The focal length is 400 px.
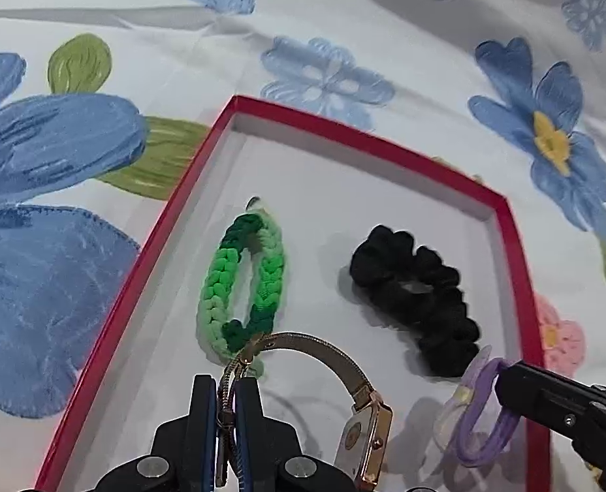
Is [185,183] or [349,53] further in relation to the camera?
[349,53]

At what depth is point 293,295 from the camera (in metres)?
0.197

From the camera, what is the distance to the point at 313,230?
8.96 inches

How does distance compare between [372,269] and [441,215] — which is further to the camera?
[441,215]

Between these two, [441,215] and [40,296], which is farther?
[441,215]

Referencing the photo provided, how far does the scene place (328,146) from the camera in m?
0.269

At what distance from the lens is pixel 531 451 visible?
166mm

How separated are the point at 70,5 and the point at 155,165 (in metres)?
0.197

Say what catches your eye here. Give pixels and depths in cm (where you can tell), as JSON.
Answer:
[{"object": "green braided bracelet", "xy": [242, 275]}, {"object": "red-rimmed white tray", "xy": [514, 250], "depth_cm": 24.8}, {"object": "black scrunchie", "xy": [421, 301], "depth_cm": 19.9}, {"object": "purple hair tie", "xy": [479, 419]}, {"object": "rose-gold watch", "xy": [363, 425], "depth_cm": 12.4}]

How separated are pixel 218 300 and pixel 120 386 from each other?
0.057 meters

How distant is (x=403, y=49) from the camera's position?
36.1cm

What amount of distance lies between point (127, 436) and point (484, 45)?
489 mm

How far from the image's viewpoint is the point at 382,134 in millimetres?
305

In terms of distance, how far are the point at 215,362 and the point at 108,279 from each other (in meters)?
0.060

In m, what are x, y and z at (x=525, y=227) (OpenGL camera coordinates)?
(0.188, 0.020, -0.301)

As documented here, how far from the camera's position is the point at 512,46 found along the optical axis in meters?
0.392

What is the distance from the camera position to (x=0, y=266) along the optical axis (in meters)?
0.143

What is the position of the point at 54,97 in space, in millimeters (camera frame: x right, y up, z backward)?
(-152, 101, -210)
